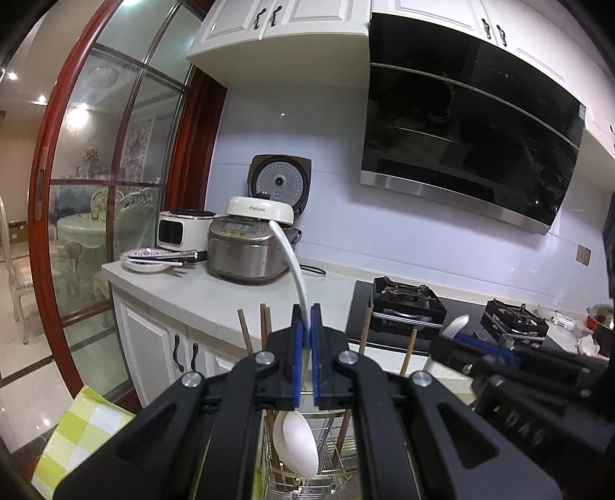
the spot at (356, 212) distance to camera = 93 cm
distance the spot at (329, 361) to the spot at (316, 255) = 92 cm
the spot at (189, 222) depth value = 74 cm
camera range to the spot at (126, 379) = 84 cm
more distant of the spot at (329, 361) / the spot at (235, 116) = the spot at (235, 116)
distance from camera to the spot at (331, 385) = 7 cm
